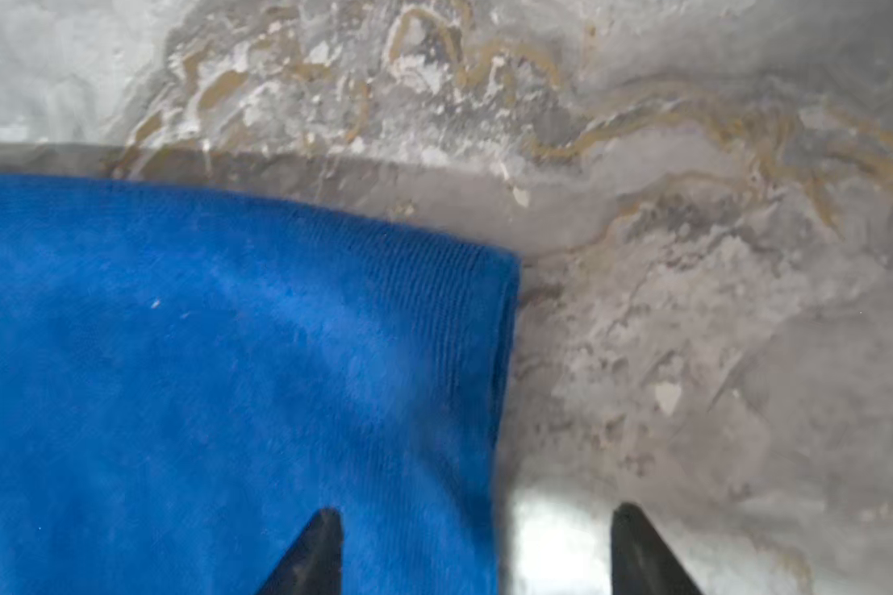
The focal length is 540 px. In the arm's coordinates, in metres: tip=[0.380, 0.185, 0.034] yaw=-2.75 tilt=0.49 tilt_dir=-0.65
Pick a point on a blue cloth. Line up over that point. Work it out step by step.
Blue cloth: pixel (68, 387)
Spot straight below the gripper: (494, 485)
Gap right in the picture ≈ -0.108 m
Gap up in the picture ≈ 0.012 m
Picture right, in the arm's axes = (cos(yaw), sin(yaw)) = (cos(-2.75), sin(-2.75)) = (-0.924, -0.382)
Picture up, in the arm's axes = (-sin(yaw), cos(yaw)) = (0.382, -0.924)
Move = gap right × picture right + gap up × picture up = -0.108 × (-0.924, -0.382) + 0.012 × (0.382, -0.924) = (0.104, 0.030) m
Goal = tip + move = (0.380, 0.185) + (0.104, 0.030) = (0.484, 0.215) m
Distance to move = √(0.104² + 0.030²) = 0.108 m
Lined up already (within 0.02 m)? 0.108 ≥ 0.02, so no
